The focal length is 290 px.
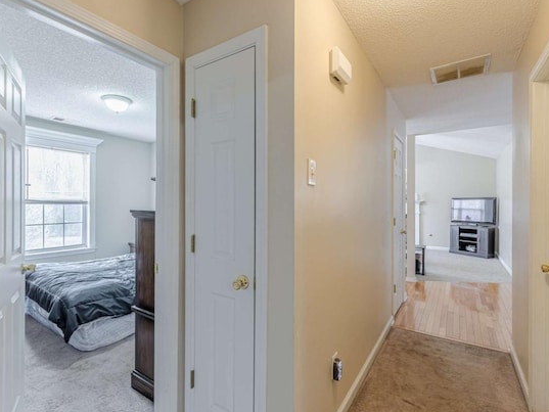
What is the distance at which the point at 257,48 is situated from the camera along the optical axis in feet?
4.39

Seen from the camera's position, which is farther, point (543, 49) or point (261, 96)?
point (543, 49)

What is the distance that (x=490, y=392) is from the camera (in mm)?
2099

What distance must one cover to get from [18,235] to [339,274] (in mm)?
1853

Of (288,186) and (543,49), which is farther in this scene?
(543,49)

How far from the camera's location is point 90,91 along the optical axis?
3098mm

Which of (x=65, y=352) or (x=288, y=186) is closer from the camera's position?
(x=288, y=186)

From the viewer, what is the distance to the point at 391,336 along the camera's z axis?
2.92 meters

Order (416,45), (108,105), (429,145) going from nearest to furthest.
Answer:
(416,45) → (108,105) → (429,145)

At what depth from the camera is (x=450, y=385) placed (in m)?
2.16

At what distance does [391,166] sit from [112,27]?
2699 mm

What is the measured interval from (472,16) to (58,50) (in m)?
3.02

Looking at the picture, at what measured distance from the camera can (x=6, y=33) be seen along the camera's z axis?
1.95 m

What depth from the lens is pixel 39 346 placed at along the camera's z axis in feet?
8.55

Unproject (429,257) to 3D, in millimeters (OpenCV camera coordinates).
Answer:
(4037, 1337, 7731)

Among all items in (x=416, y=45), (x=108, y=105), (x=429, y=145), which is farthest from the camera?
(x=429, y=145)

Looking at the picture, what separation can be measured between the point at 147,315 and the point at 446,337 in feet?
9.20

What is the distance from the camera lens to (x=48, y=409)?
5.90 ft

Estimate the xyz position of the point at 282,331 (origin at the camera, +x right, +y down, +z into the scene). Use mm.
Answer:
(32, 552, 1261)

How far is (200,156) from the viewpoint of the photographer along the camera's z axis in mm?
1540

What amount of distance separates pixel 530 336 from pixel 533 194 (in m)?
0.89

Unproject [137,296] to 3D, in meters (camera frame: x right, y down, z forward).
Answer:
(-0.97, 0.64, 1.98)

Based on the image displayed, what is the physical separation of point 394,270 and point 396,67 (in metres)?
2.09
